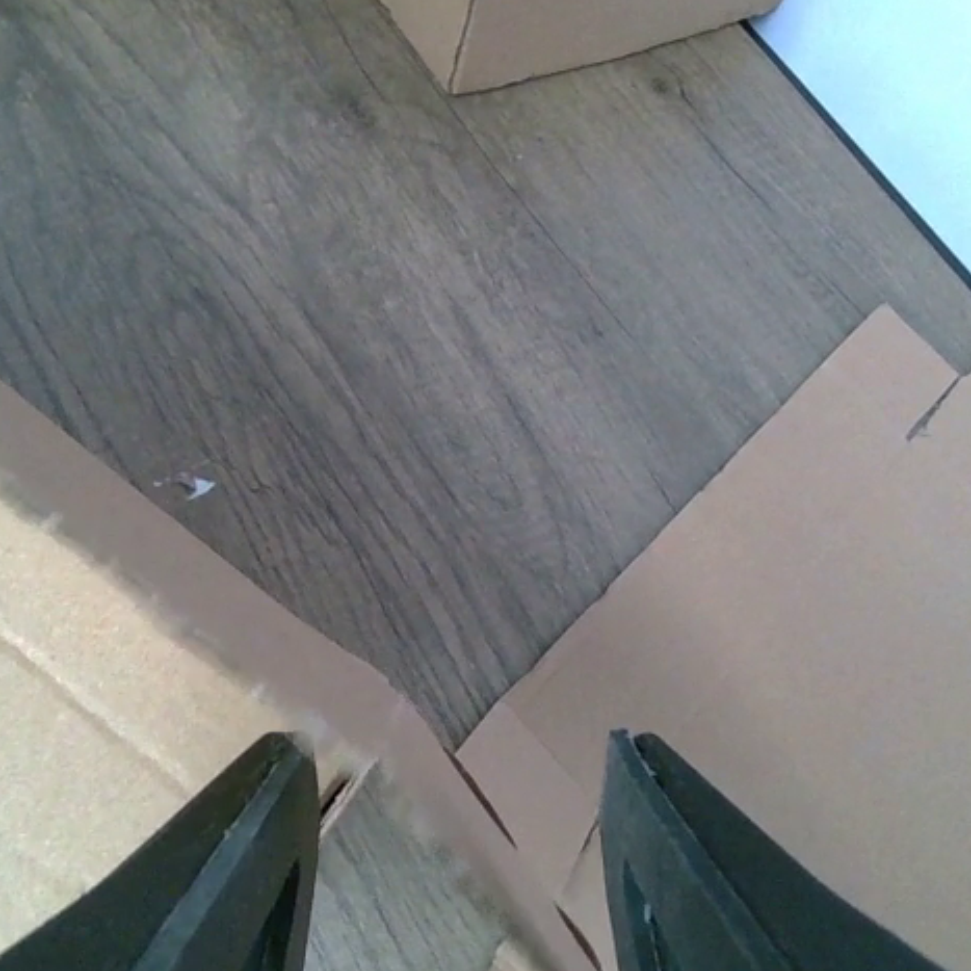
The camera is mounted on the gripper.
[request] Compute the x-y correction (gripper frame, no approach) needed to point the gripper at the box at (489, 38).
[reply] right by 15 millimetres and up by 105 millimetres
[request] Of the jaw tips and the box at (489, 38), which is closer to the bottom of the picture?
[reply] the jaw tips
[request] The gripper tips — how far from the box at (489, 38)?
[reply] approximately 421 millimetres
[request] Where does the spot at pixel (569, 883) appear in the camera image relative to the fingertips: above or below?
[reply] below
